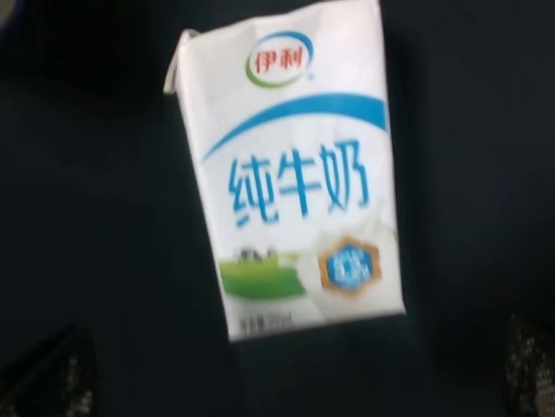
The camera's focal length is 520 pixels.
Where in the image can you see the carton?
(295, 174)
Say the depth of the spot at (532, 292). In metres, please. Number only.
0.229
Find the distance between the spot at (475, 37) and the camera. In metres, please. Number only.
0.206
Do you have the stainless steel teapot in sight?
No
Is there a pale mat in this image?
No
